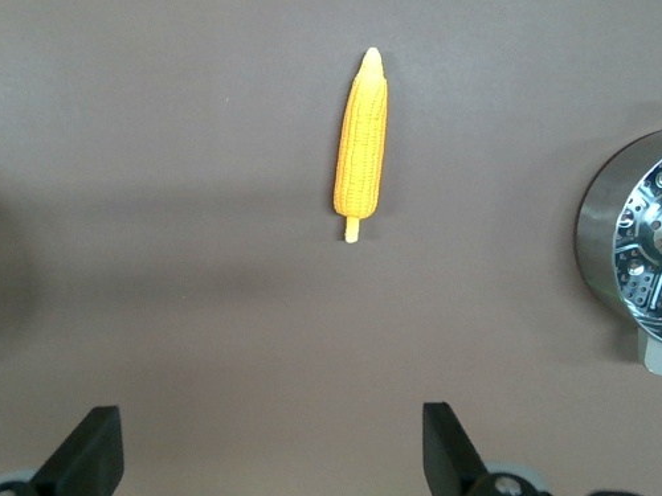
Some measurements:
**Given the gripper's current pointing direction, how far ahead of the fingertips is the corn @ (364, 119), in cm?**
39.8 cm or so.

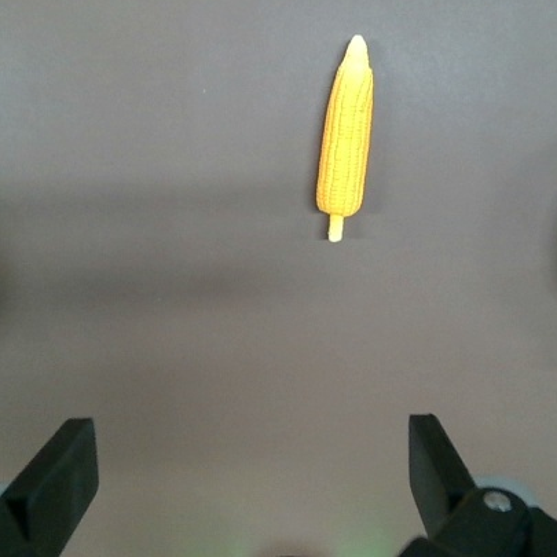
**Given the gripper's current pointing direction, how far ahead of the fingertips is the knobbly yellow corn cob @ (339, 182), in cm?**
39.6 cm or so.

